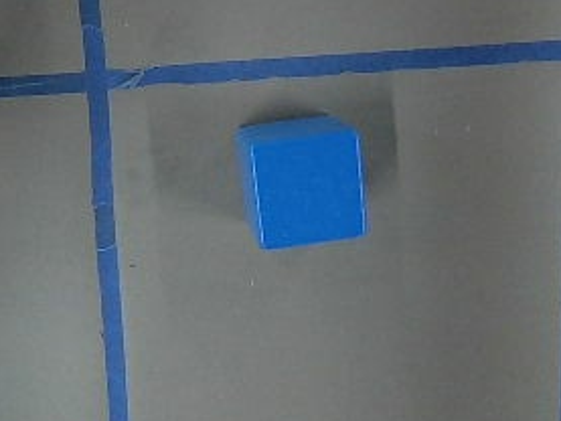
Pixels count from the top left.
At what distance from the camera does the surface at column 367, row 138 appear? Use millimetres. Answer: approximately 471 millimeters
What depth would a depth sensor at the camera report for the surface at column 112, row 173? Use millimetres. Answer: approximately 454 millimeters
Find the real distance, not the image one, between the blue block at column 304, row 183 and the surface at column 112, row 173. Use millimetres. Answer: approximately 99 millimeters
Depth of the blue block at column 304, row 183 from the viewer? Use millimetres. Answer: approximately 420 millimeters
